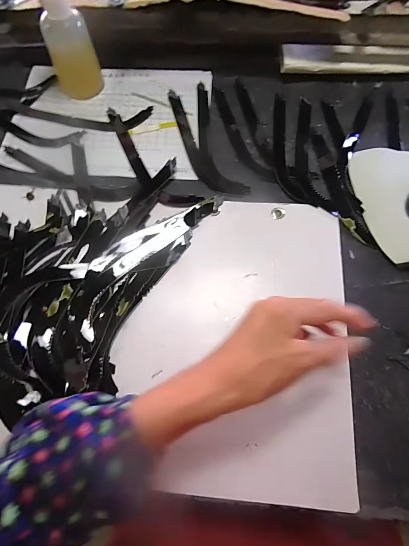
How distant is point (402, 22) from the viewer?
444 mm

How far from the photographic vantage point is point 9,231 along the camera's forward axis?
0.38m

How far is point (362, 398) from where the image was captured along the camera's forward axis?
12.17 inches

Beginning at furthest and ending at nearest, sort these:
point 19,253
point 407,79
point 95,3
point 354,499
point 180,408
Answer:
point 407,79
point 95,3
point 19,253
point 354,499
point 180,408

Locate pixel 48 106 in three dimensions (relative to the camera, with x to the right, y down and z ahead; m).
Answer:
(-0.239, -0.255, 0.474)

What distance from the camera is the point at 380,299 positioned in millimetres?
348

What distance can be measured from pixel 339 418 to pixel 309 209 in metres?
0.24

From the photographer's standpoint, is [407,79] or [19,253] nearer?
[19,253]

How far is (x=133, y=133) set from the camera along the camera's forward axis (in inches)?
17.52

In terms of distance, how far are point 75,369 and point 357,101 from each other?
52.4cm

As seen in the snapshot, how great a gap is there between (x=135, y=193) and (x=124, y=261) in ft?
0.33

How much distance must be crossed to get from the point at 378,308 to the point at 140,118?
40.9cm

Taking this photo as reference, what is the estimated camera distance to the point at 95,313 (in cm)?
33.9

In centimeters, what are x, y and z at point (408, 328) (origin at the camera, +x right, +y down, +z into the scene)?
(21.9, 6.0, 33.3)

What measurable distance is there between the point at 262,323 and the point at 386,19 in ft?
1.67

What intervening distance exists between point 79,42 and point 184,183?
24.4cm

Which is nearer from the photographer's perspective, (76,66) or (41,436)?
(41,436)

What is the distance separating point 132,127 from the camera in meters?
0.45

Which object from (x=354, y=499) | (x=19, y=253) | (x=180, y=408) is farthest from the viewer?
(x=19, y=253)

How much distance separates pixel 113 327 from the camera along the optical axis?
1.100ft

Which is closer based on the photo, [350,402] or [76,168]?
[350,402]

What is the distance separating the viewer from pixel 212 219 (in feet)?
1.27

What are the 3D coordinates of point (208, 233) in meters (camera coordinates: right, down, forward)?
(0.005, -0.049, 0.383)
